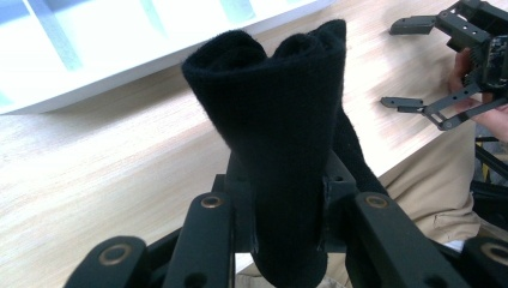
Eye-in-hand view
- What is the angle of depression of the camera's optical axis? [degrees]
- 69°
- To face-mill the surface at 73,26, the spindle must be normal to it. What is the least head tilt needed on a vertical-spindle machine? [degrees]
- 2°
